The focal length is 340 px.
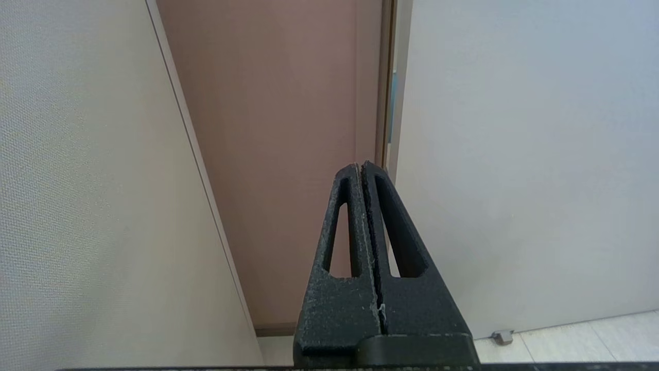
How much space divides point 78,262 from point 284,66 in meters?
0.38

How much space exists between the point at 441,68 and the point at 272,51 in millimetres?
245

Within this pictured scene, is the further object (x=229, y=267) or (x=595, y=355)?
(x=595, y=355)

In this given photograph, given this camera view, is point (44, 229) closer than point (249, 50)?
Yes

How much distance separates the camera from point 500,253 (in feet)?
2.08

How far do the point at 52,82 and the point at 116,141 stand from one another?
0.233ft

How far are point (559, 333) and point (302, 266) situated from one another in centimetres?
63.8

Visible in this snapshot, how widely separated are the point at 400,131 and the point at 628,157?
384 mm

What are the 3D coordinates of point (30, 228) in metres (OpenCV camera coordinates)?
(-0.179, 0.024, 0.198)

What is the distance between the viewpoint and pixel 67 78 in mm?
236

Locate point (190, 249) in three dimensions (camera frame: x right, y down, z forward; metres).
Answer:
(-0.177, 0.077, 0.427)

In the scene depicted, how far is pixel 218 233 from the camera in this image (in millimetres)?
531

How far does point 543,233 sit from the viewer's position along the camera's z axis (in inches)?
24.12

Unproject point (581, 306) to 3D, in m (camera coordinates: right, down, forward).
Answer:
(0.599, 0.277, 0.778)

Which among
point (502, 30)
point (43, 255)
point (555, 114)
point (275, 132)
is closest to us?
point (43, 255)

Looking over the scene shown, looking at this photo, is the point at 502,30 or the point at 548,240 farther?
the point at 548,240

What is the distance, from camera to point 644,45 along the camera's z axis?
1.391 ft

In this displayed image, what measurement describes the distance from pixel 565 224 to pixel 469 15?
17.28 inches

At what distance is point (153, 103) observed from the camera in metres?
0.35

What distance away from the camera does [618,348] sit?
750 millimetres

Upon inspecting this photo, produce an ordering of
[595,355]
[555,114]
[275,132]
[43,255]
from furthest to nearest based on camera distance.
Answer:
[595,355]
[275,132]
[555,114]
[43,255]

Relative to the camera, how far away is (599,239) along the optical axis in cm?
64.0

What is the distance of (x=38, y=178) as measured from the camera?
206mm
